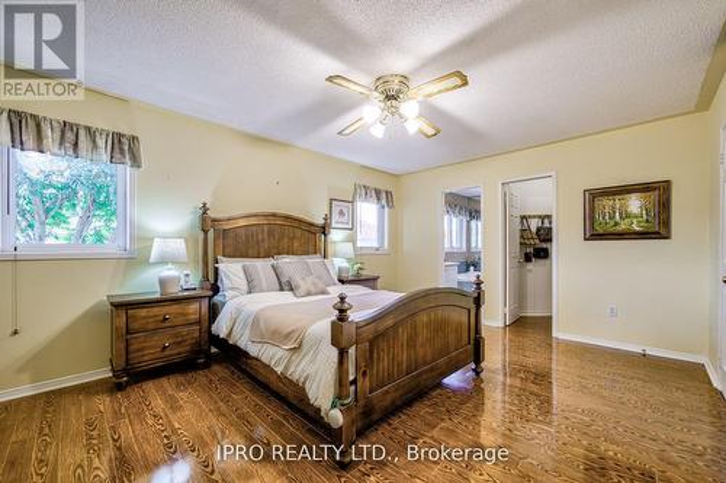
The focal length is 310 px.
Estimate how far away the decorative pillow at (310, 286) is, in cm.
313.5
